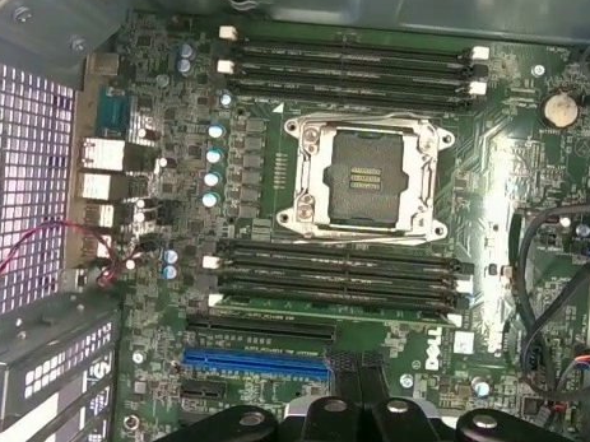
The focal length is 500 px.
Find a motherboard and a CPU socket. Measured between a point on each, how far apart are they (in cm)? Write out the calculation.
Motherboard: pixel (312, 192), depth ≈ 30.0 cm
CPU socket: pixel (366, 170), depth ≈ 30.3 cm
Gap in the image plane ≈ 3.5 cm
Depth gap = 30.3 − 30.0 = 0.3 cm
Total distance = √(gap in the image plane² + depth gap²) = √(3.5² + 0.3²) = 3.5 cm
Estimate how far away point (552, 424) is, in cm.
30.1
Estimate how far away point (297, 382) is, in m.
0.31
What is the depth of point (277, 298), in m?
0.31
